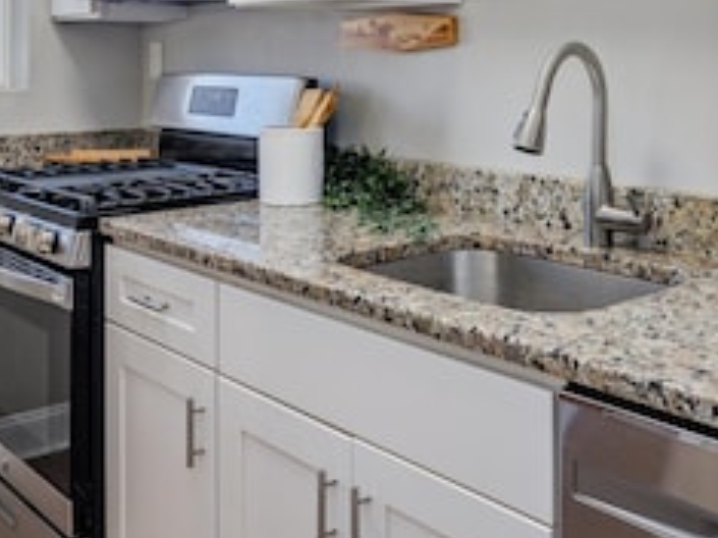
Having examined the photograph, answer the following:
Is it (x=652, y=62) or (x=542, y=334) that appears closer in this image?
(x=542, y=334)

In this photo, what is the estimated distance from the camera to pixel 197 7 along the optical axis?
9.66ft

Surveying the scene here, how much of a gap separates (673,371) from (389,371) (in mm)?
461

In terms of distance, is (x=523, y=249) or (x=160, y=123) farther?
(x=160, y=123)

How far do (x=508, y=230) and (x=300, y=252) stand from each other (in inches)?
18.0

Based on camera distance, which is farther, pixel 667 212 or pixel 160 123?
pixel 160 123

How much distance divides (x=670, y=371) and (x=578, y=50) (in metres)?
0.78

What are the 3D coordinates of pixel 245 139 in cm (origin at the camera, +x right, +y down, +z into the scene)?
(-30, -36, 269)

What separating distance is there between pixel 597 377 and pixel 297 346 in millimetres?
611

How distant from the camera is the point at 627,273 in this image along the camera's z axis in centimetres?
169

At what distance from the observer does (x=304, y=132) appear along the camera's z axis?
228cm

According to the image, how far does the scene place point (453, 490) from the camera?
1375 mm

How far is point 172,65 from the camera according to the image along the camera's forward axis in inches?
125

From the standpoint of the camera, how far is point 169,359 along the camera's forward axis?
6.41ft

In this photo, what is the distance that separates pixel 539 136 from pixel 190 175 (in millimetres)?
1254

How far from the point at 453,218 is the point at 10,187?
1113mm

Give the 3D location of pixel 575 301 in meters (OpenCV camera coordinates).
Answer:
(0.39, 0.05, 1.79)

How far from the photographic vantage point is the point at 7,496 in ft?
8.28

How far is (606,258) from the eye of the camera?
1718 mm

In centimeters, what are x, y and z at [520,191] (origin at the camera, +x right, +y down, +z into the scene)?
(33, -16, 202)

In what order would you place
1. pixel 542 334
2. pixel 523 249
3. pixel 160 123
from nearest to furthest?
pixel 542 334 < pixel 523 249 < pixel 160 123

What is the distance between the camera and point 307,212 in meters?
2.20

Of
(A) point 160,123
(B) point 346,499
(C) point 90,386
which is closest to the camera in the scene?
(B) point 346,499
